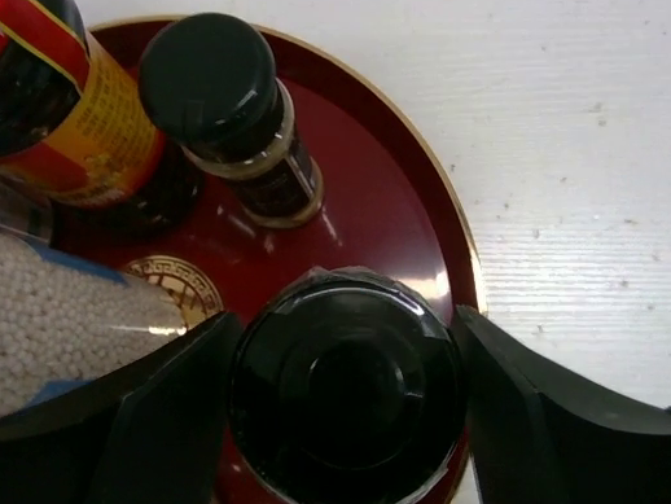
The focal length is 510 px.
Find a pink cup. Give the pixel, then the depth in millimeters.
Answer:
I can't see the pink cup here.
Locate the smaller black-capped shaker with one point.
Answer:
(x=224, y=101)
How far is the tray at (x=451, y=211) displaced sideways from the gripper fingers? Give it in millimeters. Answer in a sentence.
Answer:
The lateral offset of the tray at (x=451, y=211) from the gripper fingertips is 43 mm right.
